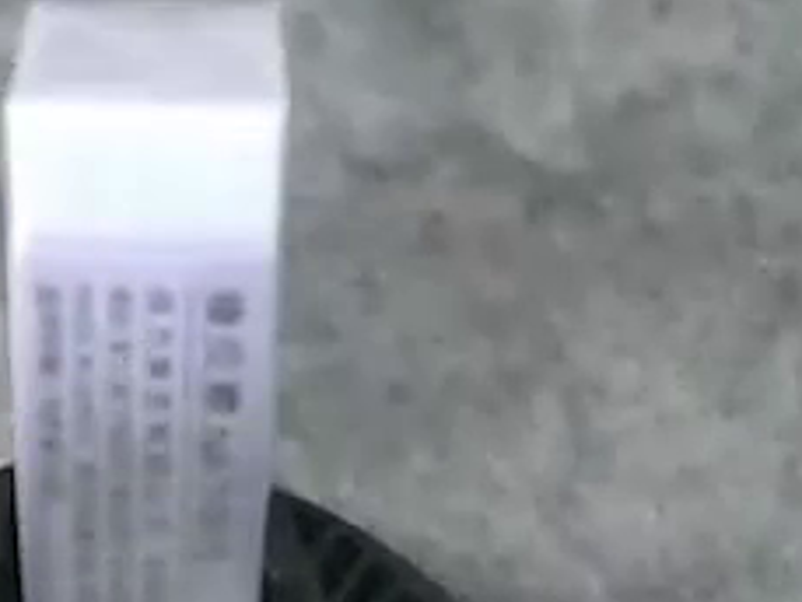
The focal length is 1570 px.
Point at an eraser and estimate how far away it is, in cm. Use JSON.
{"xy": [145, 222], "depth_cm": 10.5}
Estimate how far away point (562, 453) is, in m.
0.153
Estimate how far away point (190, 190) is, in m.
0.104
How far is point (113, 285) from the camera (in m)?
0.107
